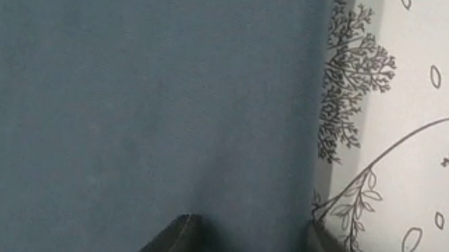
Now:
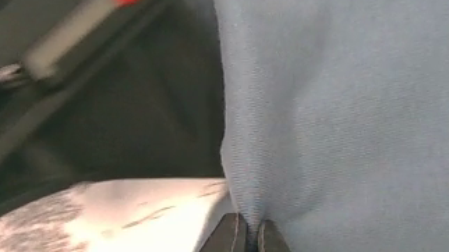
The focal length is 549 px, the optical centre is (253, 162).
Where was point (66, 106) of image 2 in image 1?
moved
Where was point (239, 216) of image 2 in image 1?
moved
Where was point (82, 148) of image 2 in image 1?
moved
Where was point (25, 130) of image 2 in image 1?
moved
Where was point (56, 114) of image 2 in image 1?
moved
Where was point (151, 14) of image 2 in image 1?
moved
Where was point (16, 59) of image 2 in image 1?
moved
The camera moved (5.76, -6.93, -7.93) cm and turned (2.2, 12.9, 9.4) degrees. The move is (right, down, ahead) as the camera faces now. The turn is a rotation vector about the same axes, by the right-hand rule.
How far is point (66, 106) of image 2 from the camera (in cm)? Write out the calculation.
Same point in image 1: it moved, so can't triangulate
Depth ≈ 14.5 cm
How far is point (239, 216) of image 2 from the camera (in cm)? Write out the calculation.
Same point in image 1: it moved, so can't triangulate
Depth ≈ 14.6 cm
